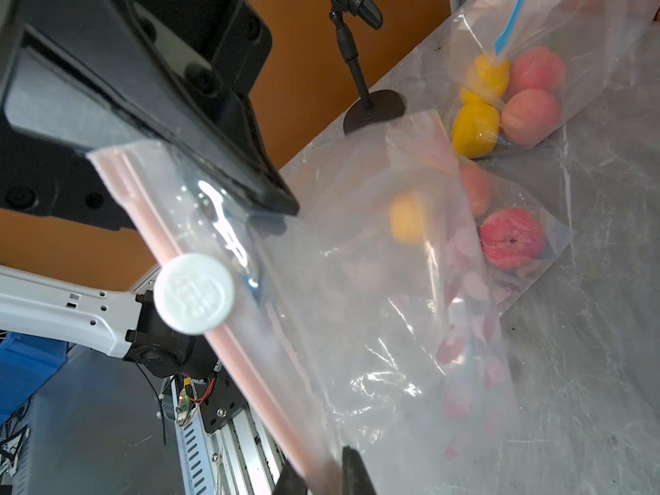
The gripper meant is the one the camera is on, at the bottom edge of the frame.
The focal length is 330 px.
distance from fingertips to the white slider at column 195, row 294 (centimeters) = 6.4
